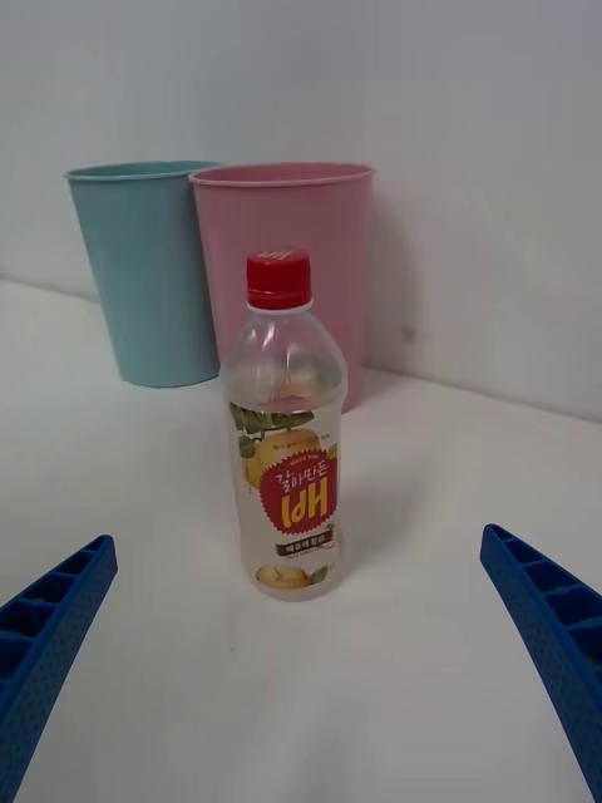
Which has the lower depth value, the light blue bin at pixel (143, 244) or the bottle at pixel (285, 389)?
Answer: The bottle.
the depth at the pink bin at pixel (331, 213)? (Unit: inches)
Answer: 15.4 inches.
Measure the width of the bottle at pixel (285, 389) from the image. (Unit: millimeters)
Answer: 59 millimeters.
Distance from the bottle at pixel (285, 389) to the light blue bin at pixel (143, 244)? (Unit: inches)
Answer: 12.2 inches.
